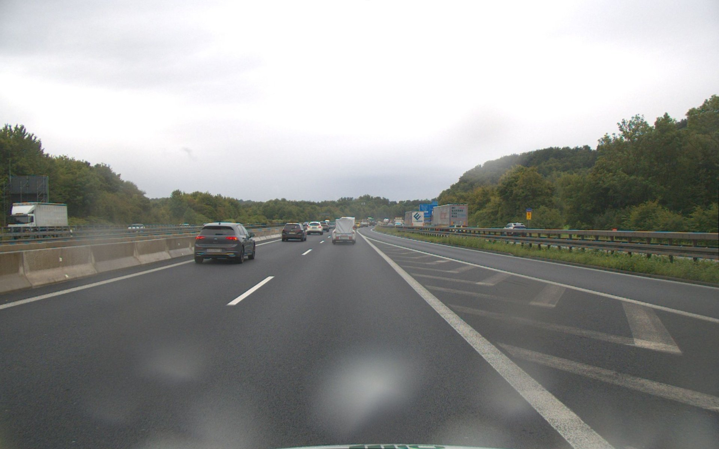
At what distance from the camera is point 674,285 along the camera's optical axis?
1549 cm

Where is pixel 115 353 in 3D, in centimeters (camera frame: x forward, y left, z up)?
(711, 293, -148)

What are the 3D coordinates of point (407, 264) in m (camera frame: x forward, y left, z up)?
(22.59, -1.58, -1.57)

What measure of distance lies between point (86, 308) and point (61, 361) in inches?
174

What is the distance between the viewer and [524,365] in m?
6.54

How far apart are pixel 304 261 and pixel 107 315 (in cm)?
1407

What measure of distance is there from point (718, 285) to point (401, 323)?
10.8m

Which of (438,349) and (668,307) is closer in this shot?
(438,349)

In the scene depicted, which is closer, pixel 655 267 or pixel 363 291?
pixel 363 291

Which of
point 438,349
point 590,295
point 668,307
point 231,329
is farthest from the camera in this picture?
point 590,295

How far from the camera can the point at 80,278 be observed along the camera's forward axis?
15.7 m

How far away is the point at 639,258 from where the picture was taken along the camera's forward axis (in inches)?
802

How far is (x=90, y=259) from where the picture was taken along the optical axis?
658 inches

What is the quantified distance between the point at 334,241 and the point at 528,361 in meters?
37.5

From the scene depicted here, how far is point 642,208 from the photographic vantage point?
7472cm

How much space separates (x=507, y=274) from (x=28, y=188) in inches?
3068

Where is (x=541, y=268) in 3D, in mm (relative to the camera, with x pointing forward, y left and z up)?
(21112, -6136, -1600)

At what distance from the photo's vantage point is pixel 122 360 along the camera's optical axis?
6.69m

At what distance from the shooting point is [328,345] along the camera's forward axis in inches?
299

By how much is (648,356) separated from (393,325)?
347cm

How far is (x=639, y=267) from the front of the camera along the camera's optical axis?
2024cm

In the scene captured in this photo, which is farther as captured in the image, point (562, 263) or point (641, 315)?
point (562, 263)

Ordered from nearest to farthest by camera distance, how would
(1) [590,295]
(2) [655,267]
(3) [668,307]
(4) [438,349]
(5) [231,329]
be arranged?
(4) [438,349], (5) [231,329], (3) [668,307], (1) [590,295], (2) [655,267]
